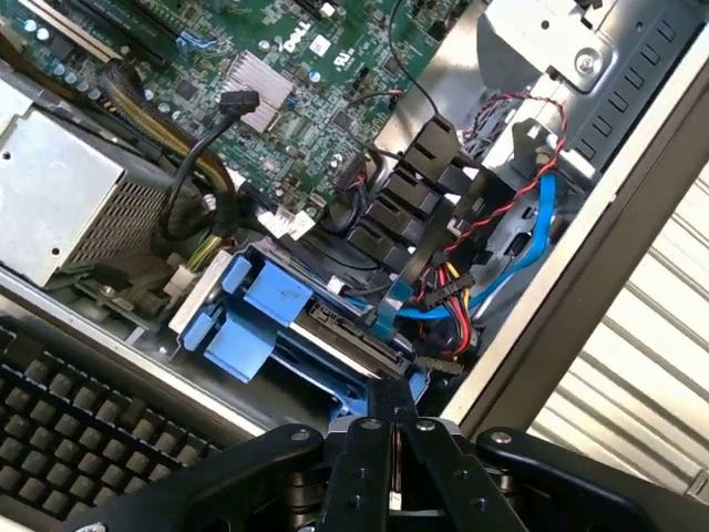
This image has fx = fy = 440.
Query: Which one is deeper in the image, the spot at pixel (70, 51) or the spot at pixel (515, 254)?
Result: the spot at pixel (70, 51)
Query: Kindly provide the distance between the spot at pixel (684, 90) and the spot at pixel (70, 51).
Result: 38.5 centimetres
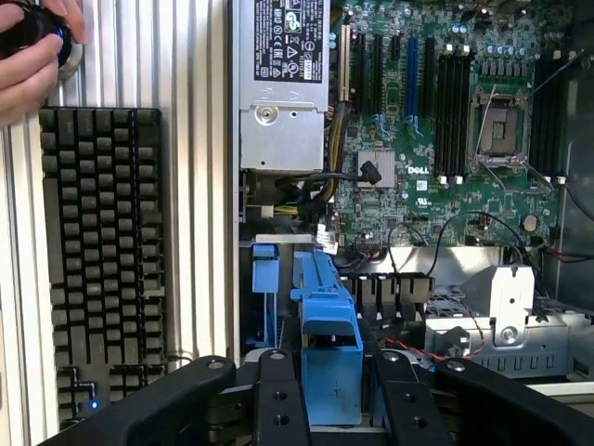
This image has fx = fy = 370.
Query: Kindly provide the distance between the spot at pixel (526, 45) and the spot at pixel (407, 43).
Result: 15.2 centimetres
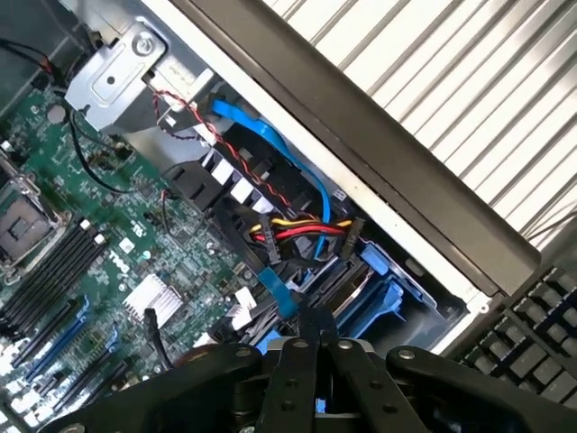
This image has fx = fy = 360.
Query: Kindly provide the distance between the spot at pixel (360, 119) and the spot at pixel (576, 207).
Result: 29.6 centimetres
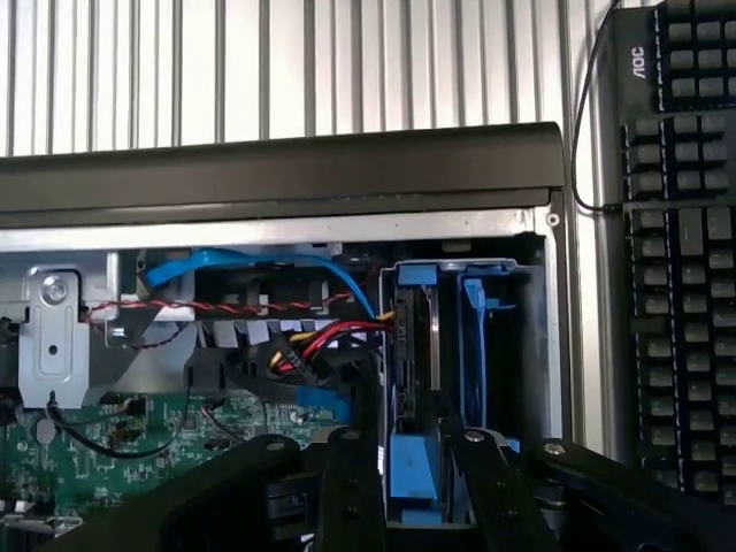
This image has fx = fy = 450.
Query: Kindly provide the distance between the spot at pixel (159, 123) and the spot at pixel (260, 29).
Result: 12.2 centimetres
